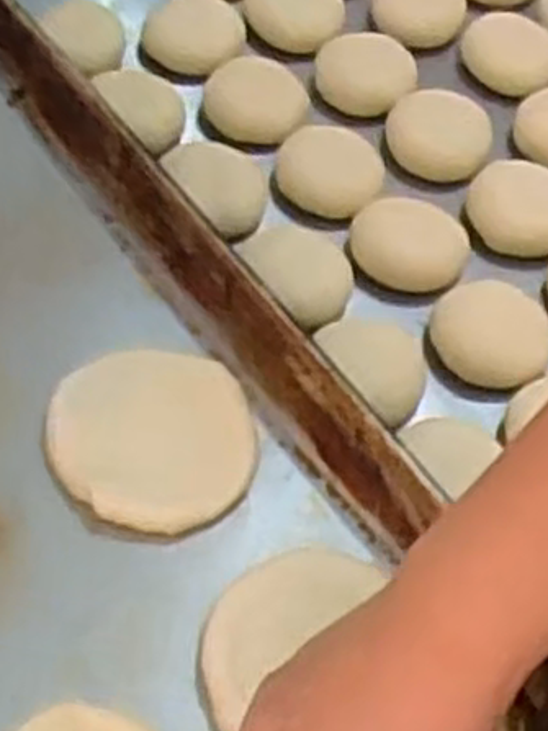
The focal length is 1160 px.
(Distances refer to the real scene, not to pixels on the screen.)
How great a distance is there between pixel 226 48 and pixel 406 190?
0.176 m

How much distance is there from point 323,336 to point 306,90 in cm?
21.5

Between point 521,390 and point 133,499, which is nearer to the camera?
point 133,499

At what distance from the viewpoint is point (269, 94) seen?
2.500 ft

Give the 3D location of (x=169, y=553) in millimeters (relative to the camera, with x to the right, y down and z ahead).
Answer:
(-48, 86, 528)

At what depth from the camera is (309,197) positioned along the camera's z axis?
0.709 metres

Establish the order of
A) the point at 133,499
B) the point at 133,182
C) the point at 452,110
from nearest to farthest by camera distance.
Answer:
the point at 133,499 < the point at 133,182 < the point at 452,110

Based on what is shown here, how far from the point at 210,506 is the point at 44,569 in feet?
0.266

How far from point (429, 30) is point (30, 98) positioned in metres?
0.290

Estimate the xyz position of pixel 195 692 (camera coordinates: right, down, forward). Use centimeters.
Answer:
(-3.4, 14.0, 49.2)

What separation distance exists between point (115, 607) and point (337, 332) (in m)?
0.198

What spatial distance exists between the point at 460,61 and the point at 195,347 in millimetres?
327

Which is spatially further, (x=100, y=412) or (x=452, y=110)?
(x=452, y=110)

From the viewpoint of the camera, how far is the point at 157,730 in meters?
0.481

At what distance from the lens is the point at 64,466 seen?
543 mm

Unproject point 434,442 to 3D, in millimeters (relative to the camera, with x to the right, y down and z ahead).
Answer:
(81, 39, 589)

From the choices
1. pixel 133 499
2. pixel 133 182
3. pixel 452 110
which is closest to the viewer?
pixel 133 499

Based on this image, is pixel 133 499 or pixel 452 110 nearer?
pixel 133 499

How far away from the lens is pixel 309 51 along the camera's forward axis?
80.6 cm

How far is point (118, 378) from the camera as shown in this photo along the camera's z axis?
0.561 meters

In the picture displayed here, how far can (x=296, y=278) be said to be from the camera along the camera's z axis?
653 mm

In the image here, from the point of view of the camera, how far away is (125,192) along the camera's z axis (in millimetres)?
631

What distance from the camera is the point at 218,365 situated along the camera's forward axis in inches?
22.60
